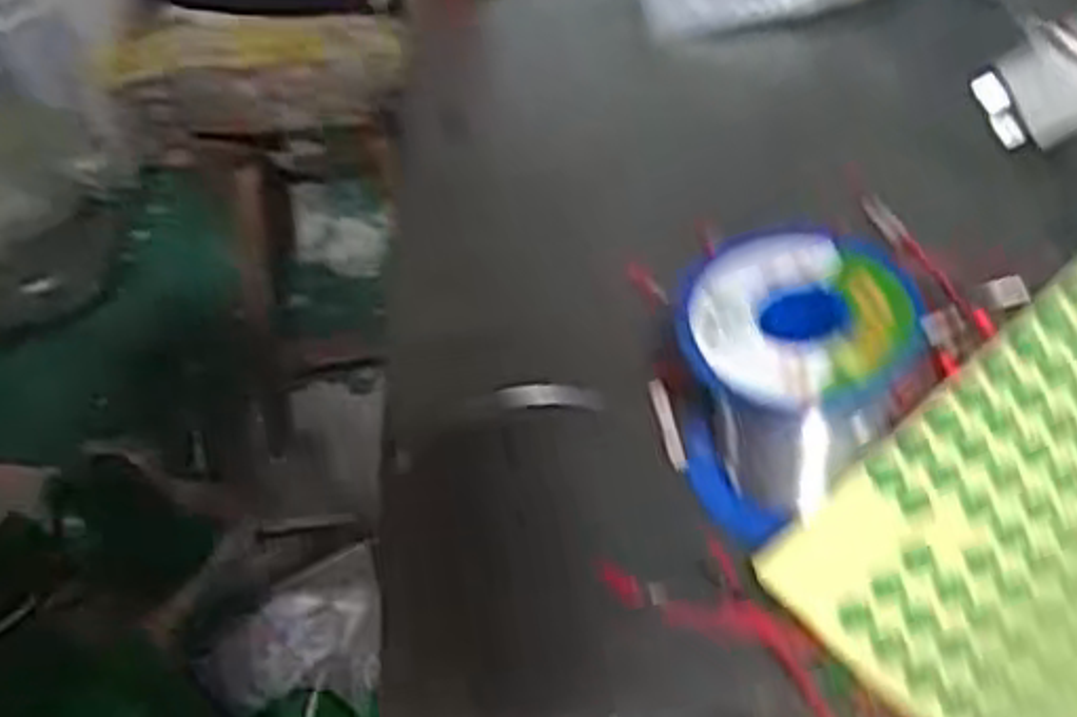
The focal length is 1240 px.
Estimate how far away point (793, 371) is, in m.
0.321
